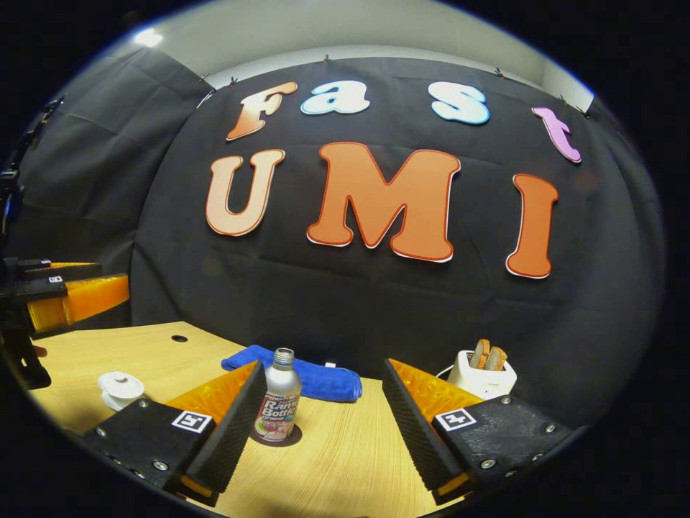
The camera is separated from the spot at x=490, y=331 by 0.435m.
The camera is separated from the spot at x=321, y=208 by 0.525m.
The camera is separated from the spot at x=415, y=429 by 0.072m.
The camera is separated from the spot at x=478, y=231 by 0.442m.
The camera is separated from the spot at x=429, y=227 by 0.466m.
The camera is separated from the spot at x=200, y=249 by 0.613m.
